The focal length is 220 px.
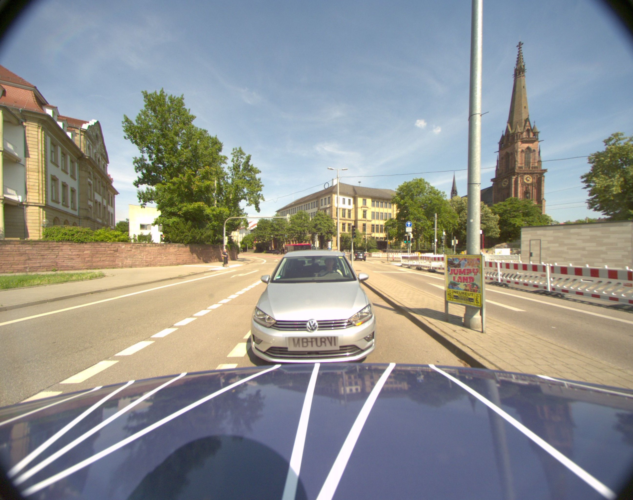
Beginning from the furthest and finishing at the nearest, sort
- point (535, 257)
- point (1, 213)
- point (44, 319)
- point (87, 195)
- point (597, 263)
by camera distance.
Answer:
1. point (87, 195)
2. point (1, 213)
3. point (535, 257)
4. point (597, 263)
5. point (44, 319)

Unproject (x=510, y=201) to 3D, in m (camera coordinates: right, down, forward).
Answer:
(63.48, -16.96, 73.38)

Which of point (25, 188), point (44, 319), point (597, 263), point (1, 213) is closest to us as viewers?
point (44, 319)

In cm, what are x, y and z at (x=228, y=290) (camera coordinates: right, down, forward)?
(-398, 168, 990)

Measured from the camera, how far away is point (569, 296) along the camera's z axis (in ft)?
23.7

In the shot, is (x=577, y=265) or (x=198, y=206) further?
(x=198, y=206)

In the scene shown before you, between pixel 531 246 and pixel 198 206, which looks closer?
pixel 531 246

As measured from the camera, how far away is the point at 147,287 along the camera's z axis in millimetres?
11056

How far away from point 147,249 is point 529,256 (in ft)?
95.1

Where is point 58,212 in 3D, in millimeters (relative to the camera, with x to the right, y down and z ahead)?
(-30219, -4641, 25880)

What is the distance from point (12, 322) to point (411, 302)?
1059cm

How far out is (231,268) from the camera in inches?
878

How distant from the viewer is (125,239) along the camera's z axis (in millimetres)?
19194

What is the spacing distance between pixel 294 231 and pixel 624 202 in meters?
65.3

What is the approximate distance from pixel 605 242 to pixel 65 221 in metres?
48.3

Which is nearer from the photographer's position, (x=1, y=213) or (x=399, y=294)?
(x=399, y=294)

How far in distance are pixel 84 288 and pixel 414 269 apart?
21.2 meters

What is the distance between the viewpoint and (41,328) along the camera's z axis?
5.25 meters

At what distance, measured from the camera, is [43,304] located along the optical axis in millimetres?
7308

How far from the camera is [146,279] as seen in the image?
13.4 m

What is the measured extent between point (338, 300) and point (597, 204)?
56638 millimetres

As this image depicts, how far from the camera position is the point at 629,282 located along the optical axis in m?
5.81

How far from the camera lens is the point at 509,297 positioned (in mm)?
7975
